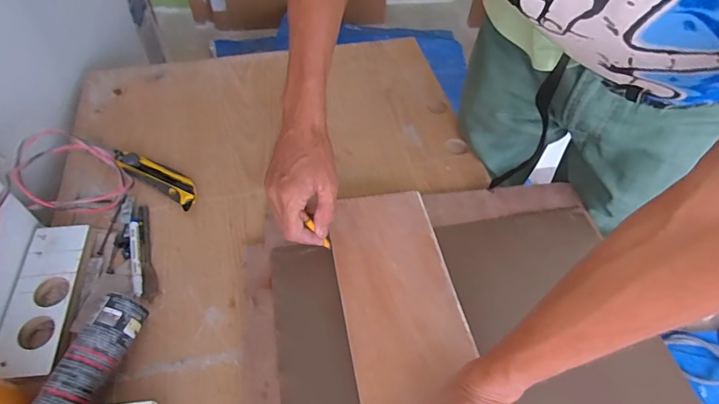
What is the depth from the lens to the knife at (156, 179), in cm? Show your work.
Edges: (114, 150), (194, 201)
Real span across the line of sight ≈ 13.2 cm
Span in pixels = sqrt((194 - 114)^2 + (201 - 150)^2) = 95 px
Focal length ≈ 420 px
Depth = focal length * real span / span in pixels = 420 * 13.2 / 95 = 58.4 cm
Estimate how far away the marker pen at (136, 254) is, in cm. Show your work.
Edges: (133, 220), (137, 297)
Real span across the line of sight ≈ 9.4 cm
Span in pixels = sqrt((137 - 133)^2 + (297 - 220)^2) = 77 px
Depth = focal length * real span / span in pixels = 420 * 9.4 / 77 = 51.3 cm
